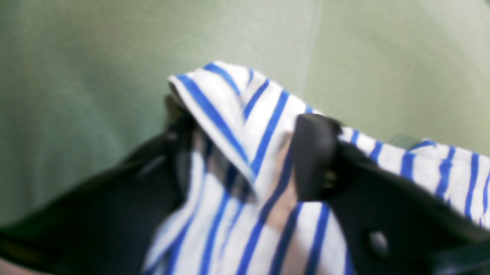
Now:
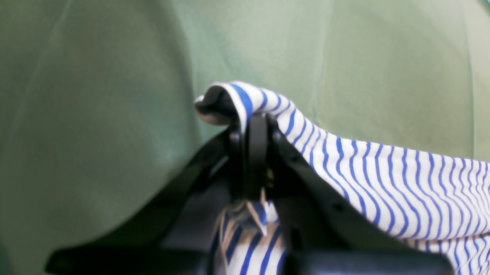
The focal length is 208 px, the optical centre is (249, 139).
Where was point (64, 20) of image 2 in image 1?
out of view
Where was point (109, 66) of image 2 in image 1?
out of view
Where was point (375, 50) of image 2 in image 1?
[388, 91]
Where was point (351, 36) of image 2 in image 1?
[351, 69]
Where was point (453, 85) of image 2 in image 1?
out of view
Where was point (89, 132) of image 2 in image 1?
out of view
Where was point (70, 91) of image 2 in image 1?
out of view
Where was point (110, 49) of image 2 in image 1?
out of view
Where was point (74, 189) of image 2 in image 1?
out of view
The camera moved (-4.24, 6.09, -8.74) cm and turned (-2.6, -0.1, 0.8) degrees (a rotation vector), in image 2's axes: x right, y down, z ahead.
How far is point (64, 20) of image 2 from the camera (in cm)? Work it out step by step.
Match in image 1: out of view, so can't triangulate
Depth by eye ≈ 17.9 cm
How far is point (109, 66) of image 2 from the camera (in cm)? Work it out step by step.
Match in image 1: out of view, so can't triangulate
Depth by eye ≈ 18.2 cm
